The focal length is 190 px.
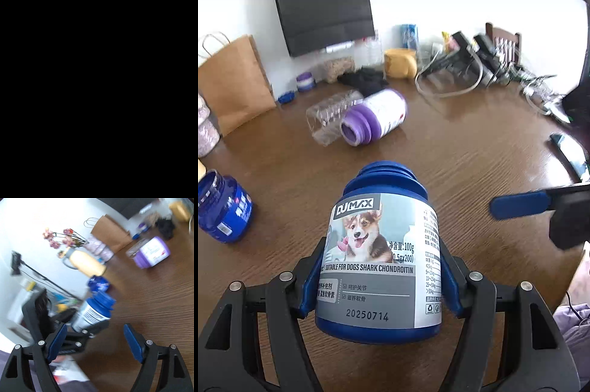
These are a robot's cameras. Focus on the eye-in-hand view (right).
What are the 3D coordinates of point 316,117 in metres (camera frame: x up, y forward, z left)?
(0.115, 0.240, 0.113)

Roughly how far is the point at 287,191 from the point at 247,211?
6.6 centimetres

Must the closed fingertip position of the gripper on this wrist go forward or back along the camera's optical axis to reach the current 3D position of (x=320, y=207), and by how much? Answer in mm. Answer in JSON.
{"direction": "forward", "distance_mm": 83}

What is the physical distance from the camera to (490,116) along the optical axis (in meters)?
0.332

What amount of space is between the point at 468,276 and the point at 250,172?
35.3 cm

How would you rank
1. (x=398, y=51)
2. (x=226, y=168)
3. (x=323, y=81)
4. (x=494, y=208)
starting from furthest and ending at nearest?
(x=323, y=81) → (x=398, y=51) → (x=226, y=168) → (x=494, y=208)

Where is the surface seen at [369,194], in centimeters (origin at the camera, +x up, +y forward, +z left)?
(0.1, 9.1, 1.2)

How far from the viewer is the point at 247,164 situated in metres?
0.273

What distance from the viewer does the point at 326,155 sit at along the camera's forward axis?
0.268m

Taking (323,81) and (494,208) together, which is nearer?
(494,208)

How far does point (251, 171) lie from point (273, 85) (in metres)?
0.371

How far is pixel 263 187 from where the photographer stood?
23.7cm

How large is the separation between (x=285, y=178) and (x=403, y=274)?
247 mm

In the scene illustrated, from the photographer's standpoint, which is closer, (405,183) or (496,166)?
(405,183)

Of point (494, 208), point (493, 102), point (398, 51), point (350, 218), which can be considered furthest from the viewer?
point (398, 51)

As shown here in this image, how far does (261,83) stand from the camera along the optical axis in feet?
1.155

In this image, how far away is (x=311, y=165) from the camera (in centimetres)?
25.7

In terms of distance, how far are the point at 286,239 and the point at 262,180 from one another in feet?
0.424

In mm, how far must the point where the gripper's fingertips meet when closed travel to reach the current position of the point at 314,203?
126

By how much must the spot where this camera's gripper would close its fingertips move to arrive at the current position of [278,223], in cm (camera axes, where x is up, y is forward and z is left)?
(-0.3, 7.0, 13.5)

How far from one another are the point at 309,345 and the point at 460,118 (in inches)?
16.11

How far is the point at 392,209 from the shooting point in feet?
0.280

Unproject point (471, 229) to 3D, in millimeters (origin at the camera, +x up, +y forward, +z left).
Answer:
(-37, 192, -86)

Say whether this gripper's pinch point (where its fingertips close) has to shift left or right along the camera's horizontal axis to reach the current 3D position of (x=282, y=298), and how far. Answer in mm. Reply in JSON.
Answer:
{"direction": "left", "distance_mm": 33}

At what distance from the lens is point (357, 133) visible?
234 mm

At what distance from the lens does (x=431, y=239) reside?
0.088m

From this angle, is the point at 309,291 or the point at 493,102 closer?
the point at 309,291
